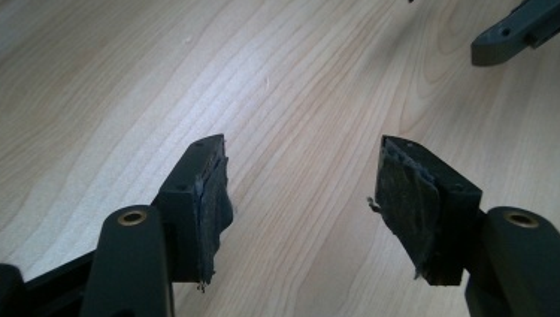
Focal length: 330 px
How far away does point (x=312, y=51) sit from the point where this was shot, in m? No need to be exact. 0.19 metres
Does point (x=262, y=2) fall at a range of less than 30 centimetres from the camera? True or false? true
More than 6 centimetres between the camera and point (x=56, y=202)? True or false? true
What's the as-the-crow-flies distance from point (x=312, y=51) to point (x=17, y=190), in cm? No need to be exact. 16 centimetres
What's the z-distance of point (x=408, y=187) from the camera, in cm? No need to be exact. 9 centimetres
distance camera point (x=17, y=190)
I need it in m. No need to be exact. 0.13 metres
